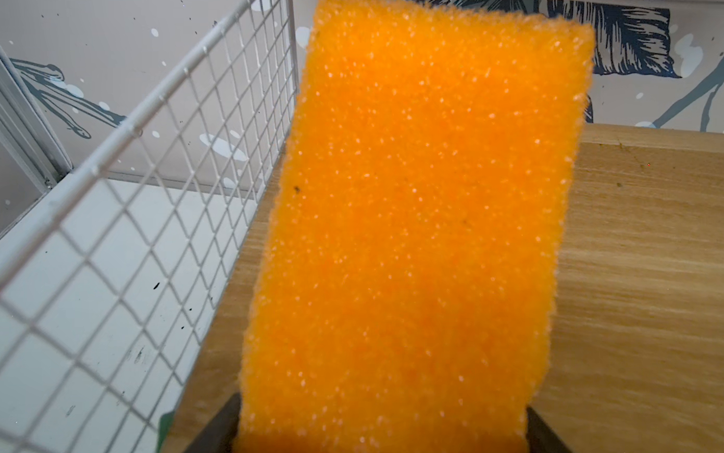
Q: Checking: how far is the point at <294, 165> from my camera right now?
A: 75 mm
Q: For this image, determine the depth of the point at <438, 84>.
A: 71 mm
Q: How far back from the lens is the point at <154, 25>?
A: 393 mm
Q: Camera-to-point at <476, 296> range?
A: 71 mm
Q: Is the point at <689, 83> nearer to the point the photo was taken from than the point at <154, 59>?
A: Yes
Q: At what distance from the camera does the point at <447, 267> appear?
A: 72 mm
